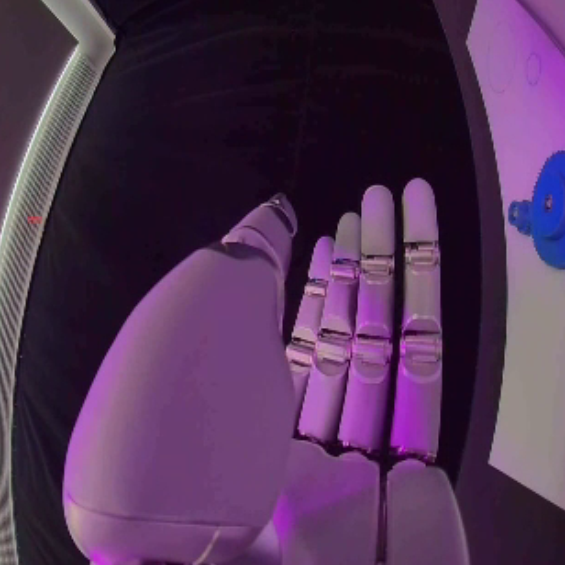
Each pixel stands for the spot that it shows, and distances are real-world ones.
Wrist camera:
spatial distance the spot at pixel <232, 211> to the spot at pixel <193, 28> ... 0.843 m
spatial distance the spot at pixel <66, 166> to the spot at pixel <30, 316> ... 0.647 m
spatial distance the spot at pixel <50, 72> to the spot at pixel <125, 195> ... 0.955 m
